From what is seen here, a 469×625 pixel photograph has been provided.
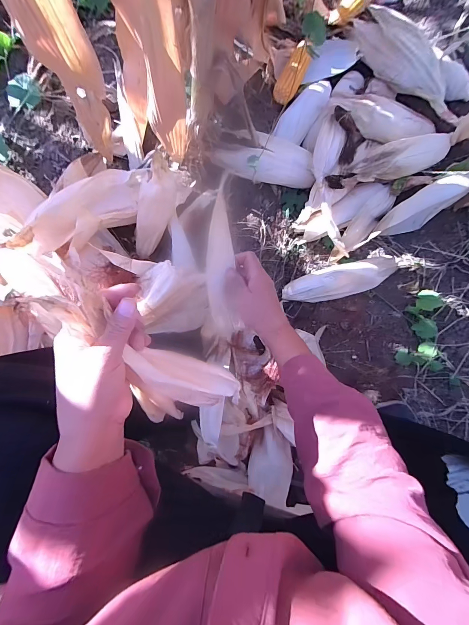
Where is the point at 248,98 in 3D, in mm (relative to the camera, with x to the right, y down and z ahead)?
(29, -467, 640)

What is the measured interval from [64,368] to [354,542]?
0.295 m

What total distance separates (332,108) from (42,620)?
0.835m

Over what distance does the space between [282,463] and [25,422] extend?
1.484 ft

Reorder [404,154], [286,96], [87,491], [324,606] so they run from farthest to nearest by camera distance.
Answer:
1. [286,96]
2. [404,154]
3. [87,491]
4. [324,606]

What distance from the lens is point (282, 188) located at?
675mm

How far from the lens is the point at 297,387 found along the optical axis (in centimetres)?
36.0

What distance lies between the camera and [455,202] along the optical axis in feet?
1.985

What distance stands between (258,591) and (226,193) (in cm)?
62.1

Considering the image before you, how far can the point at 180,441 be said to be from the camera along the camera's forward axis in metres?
0.637

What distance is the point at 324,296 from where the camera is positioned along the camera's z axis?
2.144 ft

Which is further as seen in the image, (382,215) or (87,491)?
(382,215)

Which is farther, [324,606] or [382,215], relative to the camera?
[382,215]

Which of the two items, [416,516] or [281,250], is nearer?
[416,516]

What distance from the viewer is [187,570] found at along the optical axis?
22.7 centimetres

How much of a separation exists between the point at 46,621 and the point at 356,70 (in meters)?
0.967

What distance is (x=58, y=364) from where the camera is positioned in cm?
23.9

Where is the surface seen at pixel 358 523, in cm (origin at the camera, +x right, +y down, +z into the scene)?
(11.7, 19.9, 27.7)

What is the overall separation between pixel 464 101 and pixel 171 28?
64.5cm

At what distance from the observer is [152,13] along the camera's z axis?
32.2 cm

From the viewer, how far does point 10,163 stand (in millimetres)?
635

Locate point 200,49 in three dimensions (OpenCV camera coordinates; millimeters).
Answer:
(-45, -344, 384)

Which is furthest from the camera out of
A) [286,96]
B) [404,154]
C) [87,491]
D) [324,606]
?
[286,96]
